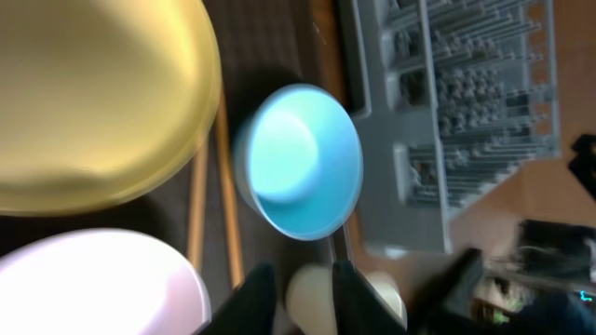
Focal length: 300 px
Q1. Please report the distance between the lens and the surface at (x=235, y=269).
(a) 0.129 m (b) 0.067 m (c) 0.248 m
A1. c

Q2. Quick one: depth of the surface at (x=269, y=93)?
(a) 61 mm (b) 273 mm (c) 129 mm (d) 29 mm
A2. b

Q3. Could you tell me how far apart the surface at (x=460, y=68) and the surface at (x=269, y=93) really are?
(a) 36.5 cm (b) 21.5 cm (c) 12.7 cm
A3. a

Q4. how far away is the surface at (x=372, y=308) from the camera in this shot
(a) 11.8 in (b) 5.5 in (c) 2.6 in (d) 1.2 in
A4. c

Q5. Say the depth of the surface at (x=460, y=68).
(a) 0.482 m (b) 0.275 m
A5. a

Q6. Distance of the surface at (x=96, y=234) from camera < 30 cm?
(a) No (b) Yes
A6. b

